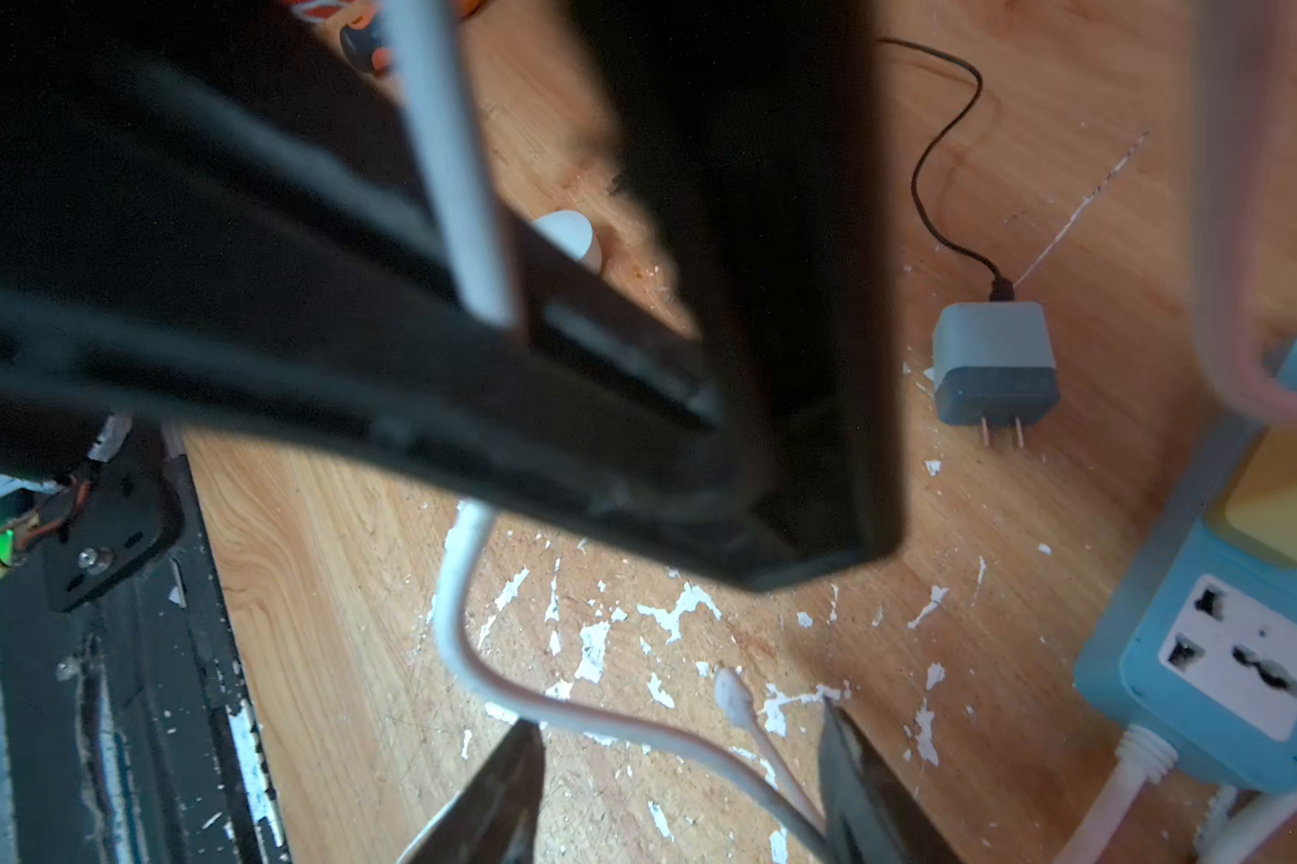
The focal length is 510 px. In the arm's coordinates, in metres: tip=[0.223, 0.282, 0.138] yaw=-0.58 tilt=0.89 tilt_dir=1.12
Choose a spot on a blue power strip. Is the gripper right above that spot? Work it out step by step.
Blue power strip: at (1233, 761)
Going straight down, the gripper lands at: (735, 714)
Error right in the picture ≈ 0.151 m
Error up in the picture ≈ -0.009 m
Picture right, in the arm's axes = (cos(yaw), sin(yaw)) = (cos(-0.58), sin(-0.58)) = (0.836, -0.548)
Picture up, in the arm's axes = (-sin(yaw), cos(yaw)) = (0.548, 0.836)
Move = error right · picture right + error up · picture up = 0.151 · (0.836, -0.548) + (-0.009) · (0.548, 0.836) = (0.121, -0.090) m
Target = tip + move = (0.223, 0.282) + (0.121, -0.090) = (0.344, 0.192) m
Distance to move = √(0.121² + (-0.090)²) = 0.151 m
Lined up (within 0.02 m)? 0.151 ≥ 0.02, so no
